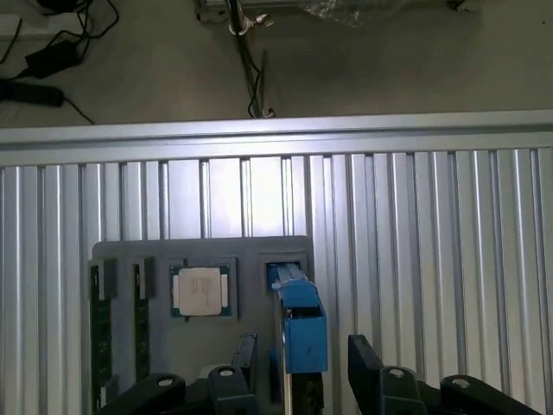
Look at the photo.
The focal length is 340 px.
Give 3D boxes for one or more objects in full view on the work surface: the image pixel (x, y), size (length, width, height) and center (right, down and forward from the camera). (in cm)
gray plastic tray: [183, 347], [19.9, 14.4, 3.2], [-6.9, 10.0, 30.2] cm

